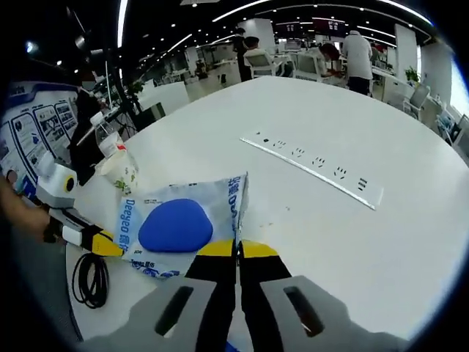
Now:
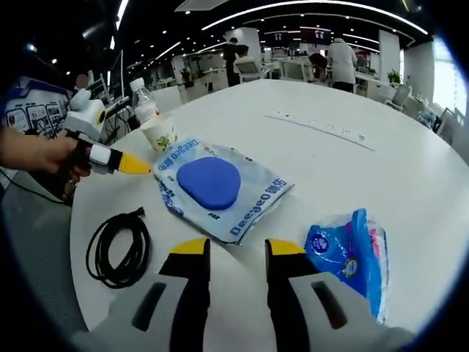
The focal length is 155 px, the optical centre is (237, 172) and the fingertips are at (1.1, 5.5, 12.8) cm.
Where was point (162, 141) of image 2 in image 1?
[118, 184]
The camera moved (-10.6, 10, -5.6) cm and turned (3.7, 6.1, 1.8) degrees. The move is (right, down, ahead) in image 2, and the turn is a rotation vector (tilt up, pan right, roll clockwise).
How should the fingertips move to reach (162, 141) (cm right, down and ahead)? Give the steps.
Same point in image 1: (118, 184)
Lens distortion: too large to triangulate
Depth by eye ≈ 26.0 cm
Right of the camera ≈ -13.9 cm
Down from the camera ≈ -5.9 cm
From the fingertips = (right, down, depth) − fingertips = (-13.9, -5.9, 26.0) − (1.1, 5.5, 12.8) = (-15.0, -11.4, 13.2) cm
Between the fingers? no
